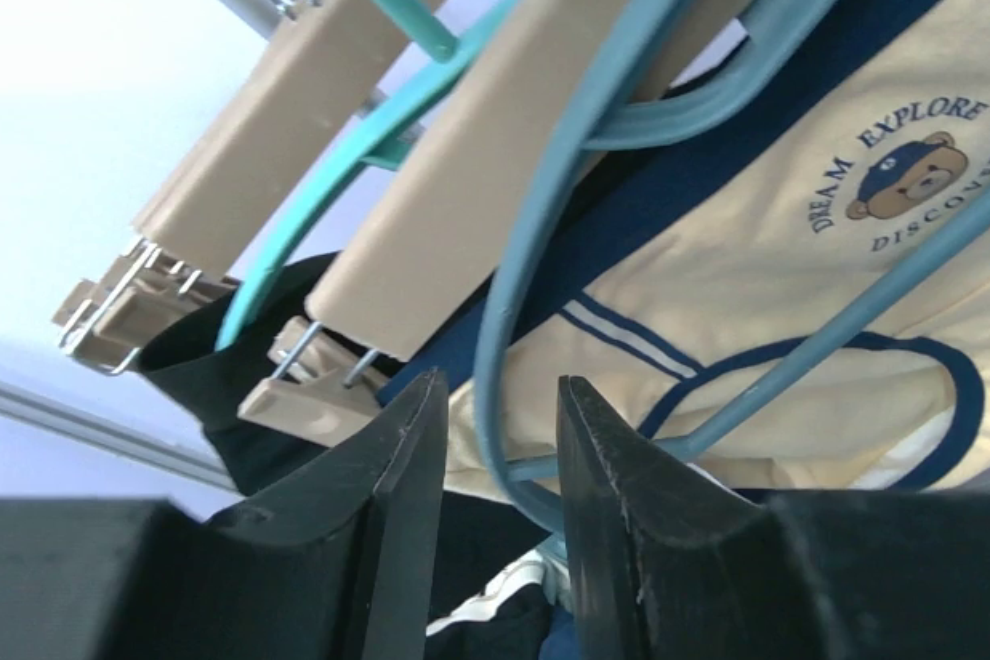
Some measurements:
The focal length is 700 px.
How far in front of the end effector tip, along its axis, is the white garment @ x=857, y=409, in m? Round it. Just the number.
0.04
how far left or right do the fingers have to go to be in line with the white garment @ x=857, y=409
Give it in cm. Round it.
right 12
